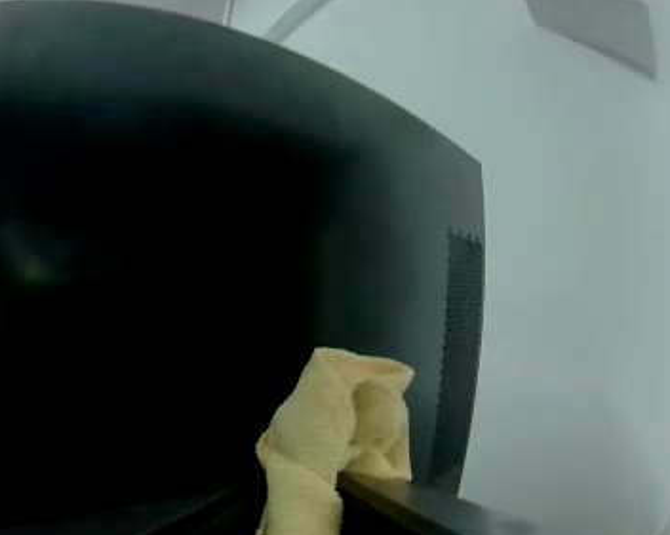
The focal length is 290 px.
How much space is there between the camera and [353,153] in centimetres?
14.6

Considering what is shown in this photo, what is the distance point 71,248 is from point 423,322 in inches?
6.98

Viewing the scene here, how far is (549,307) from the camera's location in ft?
1.269

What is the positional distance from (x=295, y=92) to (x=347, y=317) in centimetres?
10.7

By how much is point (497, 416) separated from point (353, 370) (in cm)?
44.1

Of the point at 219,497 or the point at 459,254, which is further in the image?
the point at 459,254

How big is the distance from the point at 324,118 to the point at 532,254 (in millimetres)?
425

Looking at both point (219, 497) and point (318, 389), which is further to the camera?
point (318, 389)

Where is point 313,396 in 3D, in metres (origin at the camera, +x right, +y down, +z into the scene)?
(-0.007, 0.043, 0.090)

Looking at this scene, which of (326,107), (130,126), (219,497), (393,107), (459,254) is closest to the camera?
(219,497)

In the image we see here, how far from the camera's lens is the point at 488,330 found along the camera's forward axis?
1.465ft

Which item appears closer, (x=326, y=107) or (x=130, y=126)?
(x=130, y=126)

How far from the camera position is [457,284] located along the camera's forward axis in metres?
0.204

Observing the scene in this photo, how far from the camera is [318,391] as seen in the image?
0.297ft

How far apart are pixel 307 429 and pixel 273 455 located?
0.052 feet

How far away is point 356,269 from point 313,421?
77mm

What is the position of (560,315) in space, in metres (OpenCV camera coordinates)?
(0.336, 0.053, 0.372)

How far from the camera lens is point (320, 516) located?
6.8 centimetres

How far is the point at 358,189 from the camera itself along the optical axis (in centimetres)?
14.6

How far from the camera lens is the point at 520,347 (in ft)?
1.325

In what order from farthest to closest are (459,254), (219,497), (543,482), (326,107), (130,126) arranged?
(543,482), (459,254), (326,107), (130,126), (219,497)

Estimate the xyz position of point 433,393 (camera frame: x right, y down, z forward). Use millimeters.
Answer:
(70, 84, 182)

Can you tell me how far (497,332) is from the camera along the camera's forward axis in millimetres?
436
